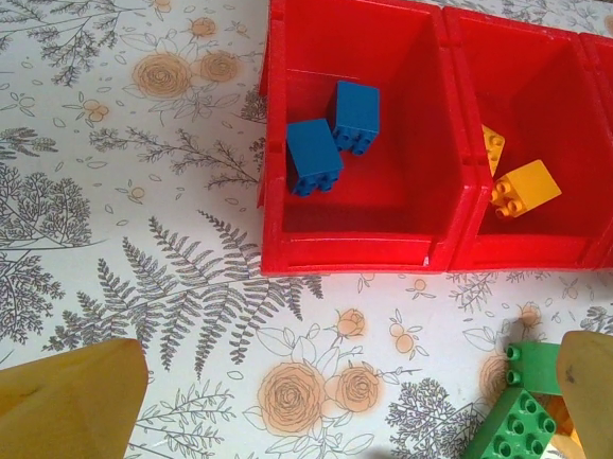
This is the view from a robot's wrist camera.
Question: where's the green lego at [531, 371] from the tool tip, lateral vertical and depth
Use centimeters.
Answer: 12.3 cm right, 14.6 cm down and 12.7 cm forward

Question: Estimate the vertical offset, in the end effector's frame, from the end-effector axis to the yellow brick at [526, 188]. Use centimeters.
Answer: 5.1 cm down

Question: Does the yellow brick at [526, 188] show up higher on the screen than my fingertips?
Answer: yes

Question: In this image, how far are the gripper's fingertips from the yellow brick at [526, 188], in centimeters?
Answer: about 25.7 cm

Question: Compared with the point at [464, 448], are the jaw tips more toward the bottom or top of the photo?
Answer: top

